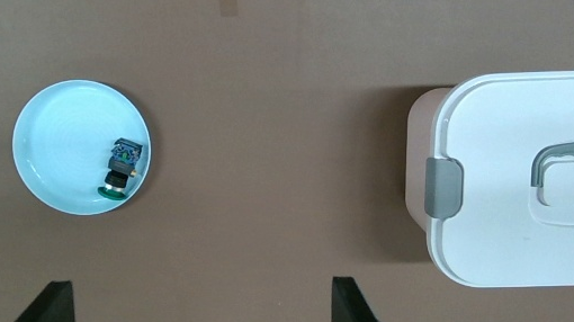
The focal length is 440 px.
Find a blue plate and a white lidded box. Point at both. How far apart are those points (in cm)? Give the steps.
Blue plate: pixel (55, 150), depth ≈ 59.9 cm
White lidded box: pixel (511, 184), depth ≈ 45.4 cm
Offset in the image plane ≈ 53.8 cm
Depth offset = 59.9 - 45.4 = 14.5 cm
Distance = sqrt(offset in the image plane^2 + depth offset^2) = sqrt(53.8^2 + 14.5^2) = 55.7 cm
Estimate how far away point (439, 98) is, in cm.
48.0
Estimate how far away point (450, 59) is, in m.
0.59
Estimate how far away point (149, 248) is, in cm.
62.1
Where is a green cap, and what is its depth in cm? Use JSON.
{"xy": [111, 194], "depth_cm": 58.5}
